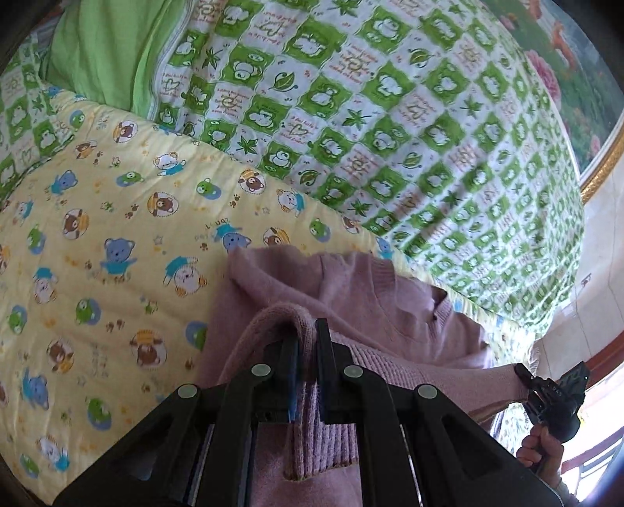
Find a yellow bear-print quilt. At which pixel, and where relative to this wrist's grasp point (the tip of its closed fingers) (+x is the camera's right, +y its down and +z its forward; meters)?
(116, 250), offset (-0.163, -0.044, 0.028)

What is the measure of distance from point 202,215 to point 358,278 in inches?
7.04

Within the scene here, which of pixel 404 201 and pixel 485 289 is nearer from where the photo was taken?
pixel 404 201

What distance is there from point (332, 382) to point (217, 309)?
138mm

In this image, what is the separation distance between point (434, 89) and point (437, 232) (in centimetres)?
21.2

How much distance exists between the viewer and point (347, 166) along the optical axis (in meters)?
0.274

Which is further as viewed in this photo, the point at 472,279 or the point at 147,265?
the point at 472,279

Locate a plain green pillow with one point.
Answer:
(105, 50)

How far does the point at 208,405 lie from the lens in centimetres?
6.3

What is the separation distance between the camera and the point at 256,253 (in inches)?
8.41

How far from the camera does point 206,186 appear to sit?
22.9 cm

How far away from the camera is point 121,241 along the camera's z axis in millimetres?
164

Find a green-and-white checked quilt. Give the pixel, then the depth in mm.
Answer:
[390, 116], 218 mm

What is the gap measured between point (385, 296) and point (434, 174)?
0.549 ft

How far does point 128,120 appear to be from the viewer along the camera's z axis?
19.2cm

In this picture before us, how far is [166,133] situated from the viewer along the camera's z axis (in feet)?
0.724

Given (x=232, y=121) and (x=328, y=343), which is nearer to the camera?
(x=328, y=343)

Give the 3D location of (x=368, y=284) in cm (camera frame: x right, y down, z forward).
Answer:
(7.2, 2.8, 27.3)

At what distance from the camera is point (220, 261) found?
0.208 meters

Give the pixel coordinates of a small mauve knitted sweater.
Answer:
(374, 296)

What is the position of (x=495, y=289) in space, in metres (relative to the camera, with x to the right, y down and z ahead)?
(0.421, 0.064, 0.415)
